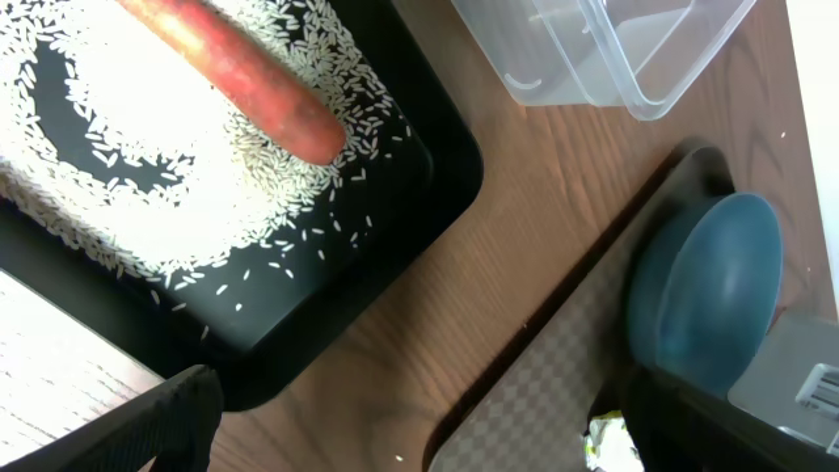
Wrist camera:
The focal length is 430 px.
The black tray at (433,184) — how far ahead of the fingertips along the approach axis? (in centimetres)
18.2

